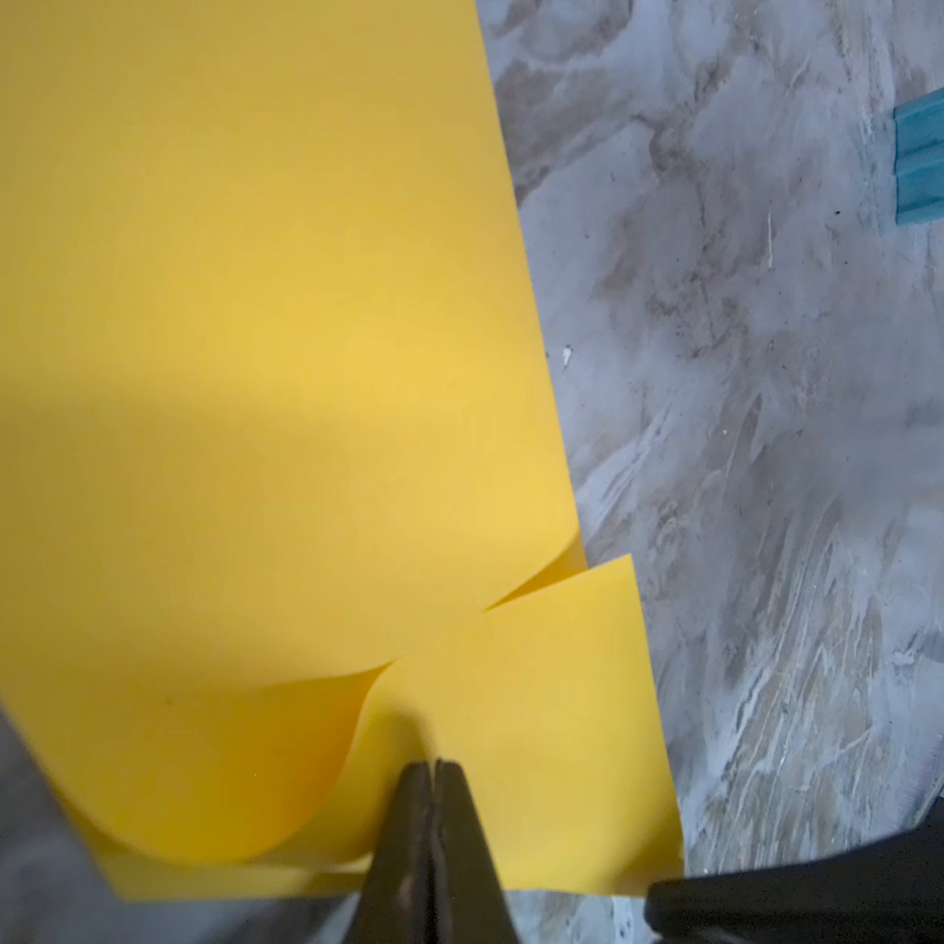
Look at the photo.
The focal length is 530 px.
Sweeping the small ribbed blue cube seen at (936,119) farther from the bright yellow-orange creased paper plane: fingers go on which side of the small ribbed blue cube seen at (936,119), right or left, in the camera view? Left
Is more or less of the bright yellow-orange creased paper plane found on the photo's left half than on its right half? More
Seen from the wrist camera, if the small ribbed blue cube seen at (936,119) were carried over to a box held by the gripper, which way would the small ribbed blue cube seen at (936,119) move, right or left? Left
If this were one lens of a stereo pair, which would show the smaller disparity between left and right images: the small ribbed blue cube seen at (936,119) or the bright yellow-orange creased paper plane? The small ribbed blue cube
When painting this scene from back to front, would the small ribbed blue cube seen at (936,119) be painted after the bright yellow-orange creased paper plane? No
